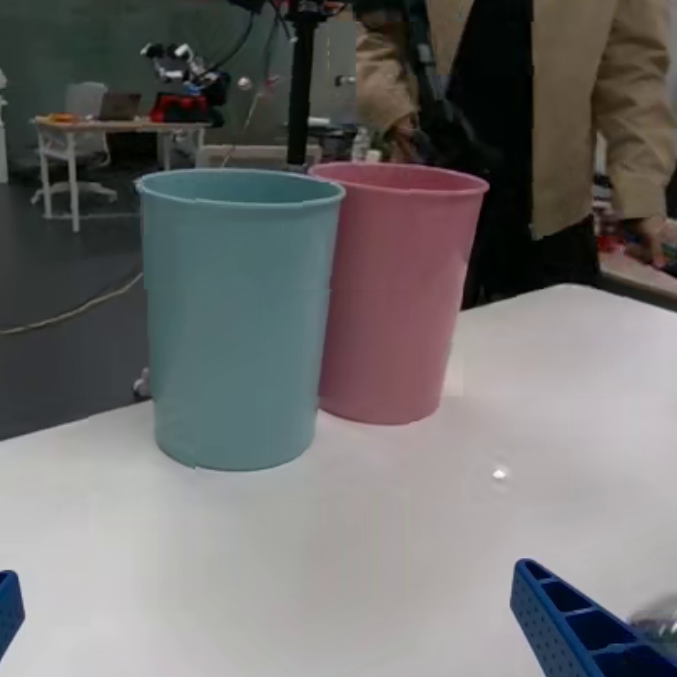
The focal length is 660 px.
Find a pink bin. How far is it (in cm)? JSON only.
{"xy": [402, 253], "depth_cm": 55.6}
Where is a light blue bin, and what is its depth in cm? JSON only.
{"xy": [238, 290], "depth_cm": 47.7}
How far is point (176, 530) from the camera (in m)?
0.482
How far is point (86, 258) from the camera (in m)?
4.280
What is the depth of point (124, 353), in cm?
293.2
